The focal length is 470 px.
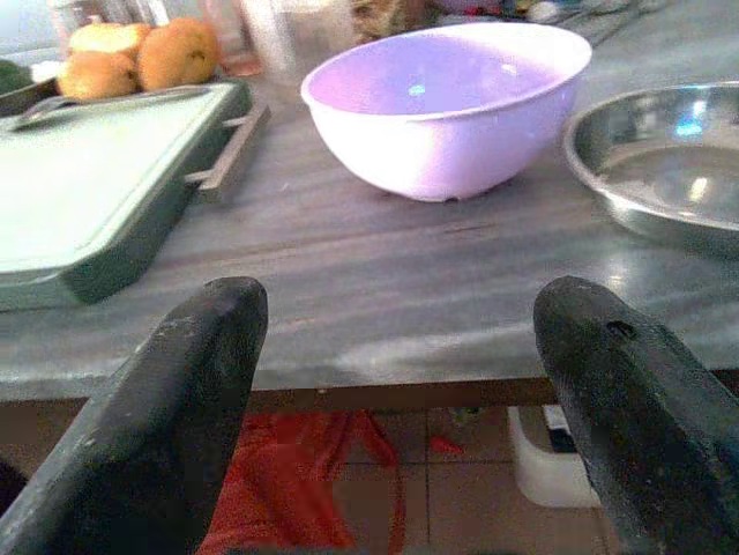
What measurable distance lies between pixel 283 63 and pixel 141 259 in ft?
0.769

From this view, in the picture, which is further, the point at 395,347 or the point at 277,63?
the point at 277,63

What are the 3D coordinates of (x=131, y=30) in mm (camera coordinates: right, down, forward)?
(-263, -264, 507)

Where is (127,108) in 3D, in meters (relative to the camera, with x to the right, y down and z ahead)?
(-0.222, -0.150, 0.421)

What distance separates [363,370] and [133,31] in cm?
51.2

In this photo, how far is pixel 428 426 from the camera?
939 mm

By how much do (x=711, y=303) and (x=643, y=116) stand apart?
12.2 cm

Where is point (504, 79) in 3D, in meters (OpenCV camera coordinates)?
(0.075, -0.113, 0.271)

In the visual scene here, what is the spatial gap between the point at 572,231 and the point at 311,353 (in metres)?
0.128

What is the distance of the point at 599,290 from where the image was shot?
90mm

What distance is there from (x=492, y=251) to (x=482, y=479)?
762 mm

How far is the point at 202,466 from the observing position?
68 mm

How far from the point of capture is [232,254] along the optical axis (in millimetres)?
244

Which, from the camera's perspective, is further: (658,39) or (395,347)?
(658,39)

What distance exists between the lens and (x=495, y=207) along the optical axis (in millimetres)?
236

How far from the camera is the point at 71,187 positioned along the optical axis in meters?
0.294

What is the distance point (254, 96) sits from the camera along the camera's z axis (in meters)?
0.449

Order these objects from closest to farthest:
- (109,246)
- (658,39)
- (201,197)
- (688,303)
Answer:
(688,303), (109,246), (201,197), (658,39)

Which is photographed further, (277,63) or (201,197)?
(277,63)

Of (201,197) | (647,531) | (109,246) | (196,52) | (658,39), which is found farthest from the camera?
(196,52)

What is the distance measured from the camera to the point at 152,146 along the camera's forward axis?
1.077 feet

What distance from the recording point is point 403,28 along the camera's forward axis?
505 millimetres

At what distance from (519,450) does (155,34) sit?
736mm
